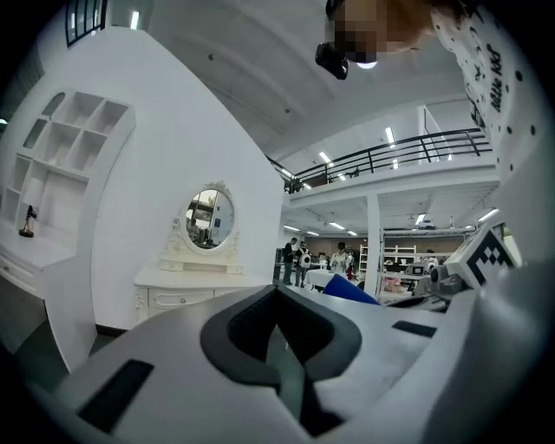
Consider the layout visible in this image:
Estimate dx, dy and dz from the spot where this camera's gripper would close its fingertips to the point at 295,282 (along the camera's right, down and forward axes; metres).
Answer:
(0.658, 2.094, 4.274)

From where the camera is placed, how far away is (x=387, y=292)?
2.100 m

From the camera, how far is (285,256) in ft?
14.982

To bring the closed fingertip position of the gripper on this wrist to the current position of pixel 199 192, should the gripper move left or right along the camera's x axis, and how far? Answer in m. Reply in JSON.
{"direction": "left", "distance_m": 0.730}

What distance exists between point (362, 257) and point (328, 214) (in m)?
2.631

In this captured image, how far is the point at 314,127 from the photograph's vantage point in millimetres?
3778

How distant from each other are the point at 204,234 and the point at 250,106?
4.879 m

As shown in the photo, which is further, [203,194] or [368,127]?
[368,127]

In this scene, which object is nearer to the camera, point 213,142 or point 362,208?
point 213,142

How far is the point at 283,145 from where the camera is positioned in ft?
15.321

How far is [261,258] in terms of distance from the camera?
153.7 cm

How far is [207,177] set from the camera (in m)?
1.165

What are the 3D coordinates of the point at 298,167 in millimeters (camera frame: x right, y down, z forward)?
(974, -2365, 5460)

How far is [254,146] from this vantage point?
1.613 m

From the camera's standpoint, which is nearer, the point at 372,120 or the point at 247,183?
the point at 247,183

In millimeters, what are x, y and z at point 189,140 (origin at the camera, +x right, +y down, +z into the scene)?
(-859, -810, 1036)

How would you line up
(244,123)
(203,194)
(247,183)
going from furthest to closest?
1. (244,123)
2. (247,183)
3. (203,194)

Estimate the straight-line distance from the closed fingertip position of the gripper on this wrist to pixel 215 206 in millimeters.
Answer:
1295

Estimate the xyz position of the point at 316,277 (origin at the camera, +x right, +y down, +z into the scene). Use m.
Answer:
(0.788, 1.102, 2.440)

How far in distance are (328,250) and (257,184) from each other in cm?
479.5

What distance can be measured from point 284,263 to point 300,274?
0.677 m

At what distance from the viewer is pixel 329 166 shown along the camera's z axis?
12.208ft

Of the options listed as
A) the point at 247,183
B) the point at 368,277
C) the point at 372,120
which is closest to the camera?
the point at 247,183

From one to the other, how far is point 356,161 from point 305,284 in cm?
335.5

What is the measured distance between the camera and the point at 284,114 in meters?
3.811

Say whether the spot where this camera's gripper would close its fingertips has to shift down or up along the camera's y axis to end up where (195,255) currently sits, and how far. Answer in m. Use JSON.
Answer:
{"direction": "down", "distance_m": 0.243}

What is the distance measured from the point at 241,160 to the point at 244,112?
4.124m
